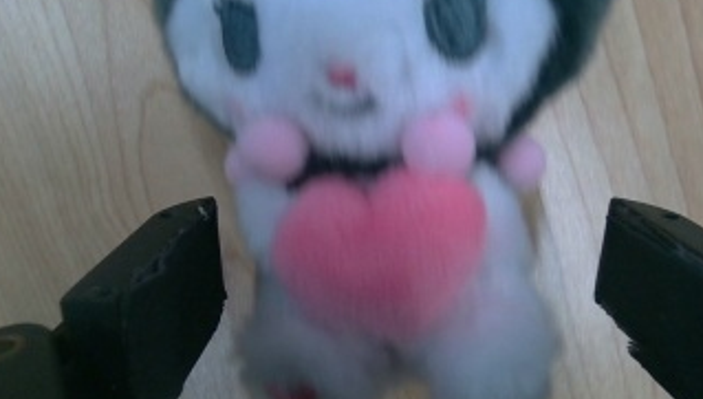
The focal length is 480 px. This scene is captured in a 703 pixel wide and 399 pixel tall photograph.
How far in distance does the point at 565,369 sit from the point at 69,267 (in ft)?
0.425

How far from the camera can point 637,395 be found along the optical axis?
0.412 ft

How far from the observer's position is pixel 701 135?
115 millimetres

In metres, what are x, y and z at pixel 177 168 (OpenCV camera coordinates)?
(-0.042, -0.007, 0.117)

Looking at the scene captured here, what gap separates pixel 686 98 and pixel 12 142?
0.536ft

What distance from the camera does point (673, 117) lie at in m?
0.114

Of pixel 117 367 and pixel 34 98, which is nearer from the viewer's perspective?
pixel 117 367

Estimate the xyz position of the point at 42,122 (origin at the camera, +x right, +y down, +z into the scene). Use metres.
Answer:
(-0.073, -0.018, 0.115)

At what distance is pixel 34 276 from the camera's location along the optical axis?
0.121m

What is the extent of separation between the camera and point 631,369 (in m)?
0.124

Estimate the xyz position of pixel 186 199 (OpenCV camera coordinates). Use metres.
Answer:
(-0.040, 0.000, 0.118)

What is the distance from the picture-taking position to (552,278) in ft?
0.396

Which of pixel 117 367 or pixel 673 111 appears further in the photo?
pixel 673 111

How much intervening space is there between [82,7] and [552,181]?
0.119m

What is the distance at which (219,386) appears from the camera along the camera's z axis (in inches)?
4.96

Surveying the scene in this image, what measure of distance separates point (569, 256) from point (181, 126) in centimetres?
10.1

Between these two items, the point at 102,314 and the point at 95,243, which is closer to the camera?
the point at 102,314

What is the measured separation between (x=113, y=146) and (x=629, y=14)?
0.127 meters

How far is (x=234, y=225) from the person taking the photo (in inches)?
4.69

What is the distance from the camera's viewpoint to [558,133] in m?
0.115
